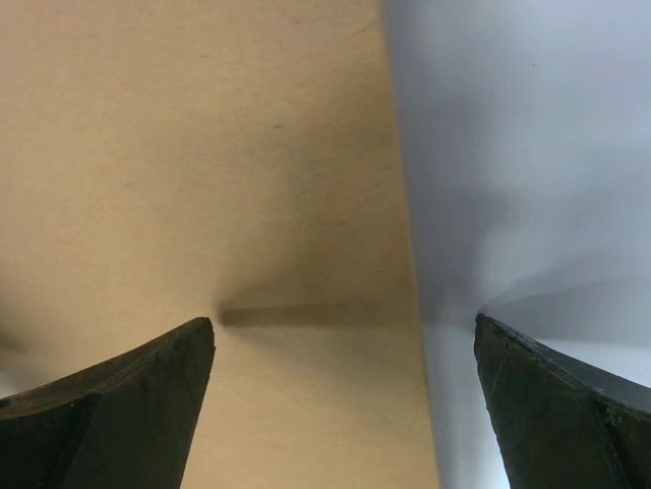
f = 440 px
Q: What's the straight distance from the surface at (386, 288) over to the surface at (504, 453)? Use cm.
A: approx. 5.7 cm
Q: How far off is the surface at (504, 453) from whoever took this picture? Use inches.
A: approx. 4.6 in
